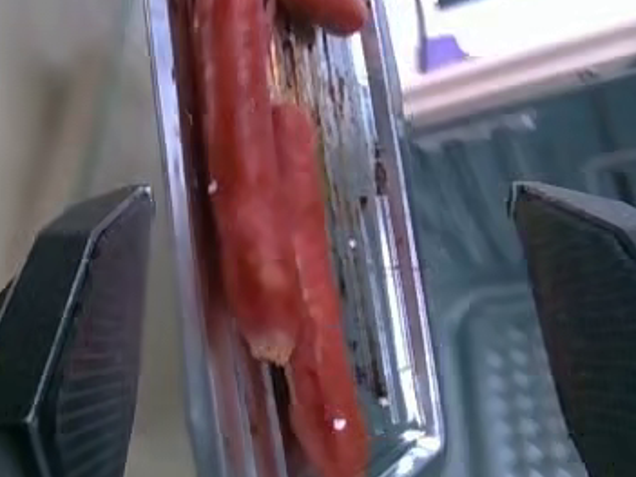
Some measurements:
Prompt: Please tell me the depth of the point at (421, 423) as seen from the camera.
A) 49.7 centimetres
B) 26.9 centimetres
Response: B) 26.9 centimetres

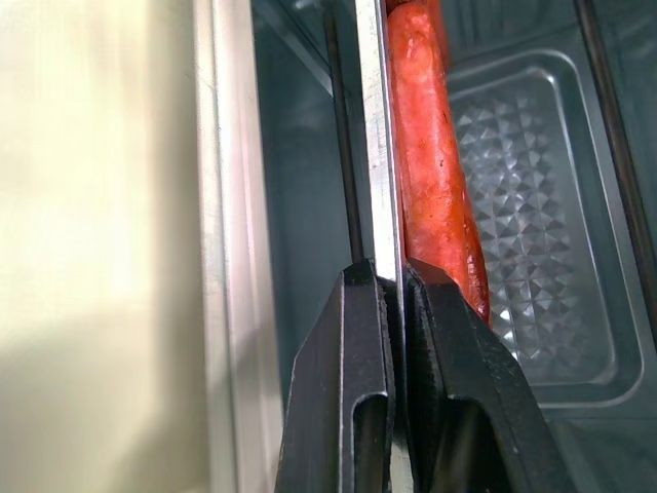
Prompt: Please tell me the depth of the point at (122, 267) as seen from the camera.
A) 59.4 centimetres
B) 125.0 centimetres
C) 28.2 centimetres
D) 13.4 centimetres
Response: D) 13.4 centimetres

